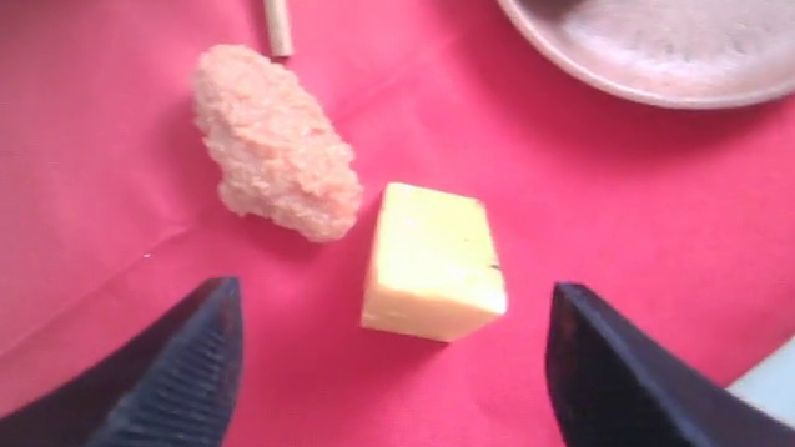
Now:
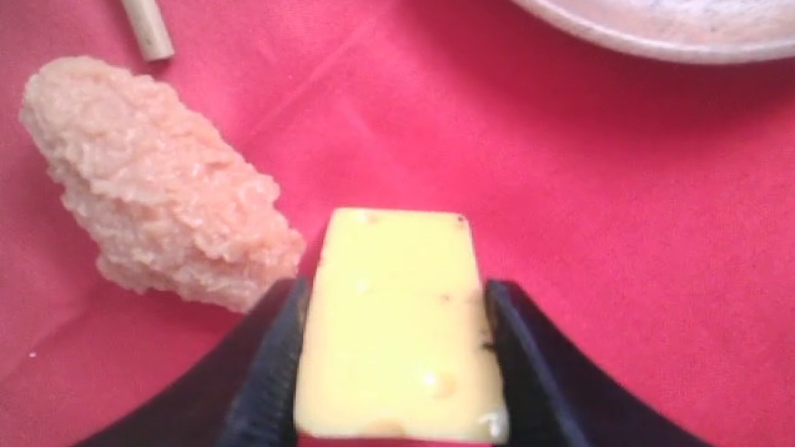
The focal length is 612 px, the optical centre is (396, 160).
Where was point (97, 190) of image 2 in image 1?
[238, 134]
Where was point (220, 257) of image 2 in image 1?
[311, 191]
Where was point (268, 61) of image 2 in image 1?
[357, 68]
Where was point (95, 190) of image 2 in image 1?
[235, 134]
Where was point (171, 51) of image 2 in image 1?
[292, 51]
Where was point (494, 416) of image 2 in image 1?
[498, 296]
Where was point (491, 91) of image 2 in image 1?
[510, 110]
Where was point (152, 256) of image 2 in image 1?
[266, 184]
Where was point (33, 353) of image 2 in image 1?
[147, 255]
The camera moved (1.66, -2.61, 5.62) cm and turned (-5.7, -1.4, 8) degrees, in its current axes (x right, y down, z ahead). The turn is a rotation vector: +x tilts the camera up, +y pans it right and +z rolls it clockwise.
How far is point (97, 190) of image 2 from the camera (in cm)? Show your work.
Same point in image 1: (238, 134)
Lens distortion: small
With the camera's turn undone = (238, 134) rotated by (5.7, 1.4, -8) degrees = (246, 94)
Shift in x = 246 - 97 = 149 px
Pixels from centre = 246 - 396 = -150 px
Depth = (focal length · move right - pixels from centre · move ahead) / shift = (612 · 1.66 - (-150) · 5.62) / 149 = (1015.92 - (-843)) / 149 = 1858.92 / 149 = 12.5 cm
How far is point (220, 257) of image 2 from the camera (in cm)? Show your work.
Same point in image 1: (311, 191)
Lens distortion: small
With the camera's turn undone = (311, 191) rotated by (5.7, 1.4, -8) degrees = (327, 141)
Shift in y = 141 - 257 = -116 px
Pixels from centre = 141 - 160 = -19 px
Depth = (focal length · move down - pixels from centre · move ahead) / shift = (612 · (-2.61) - (-19) · 5.62) / (-116) = (-1597.32 - (-106.78)) / (-116) = -1490.54 / (-116) = 12.8 cm
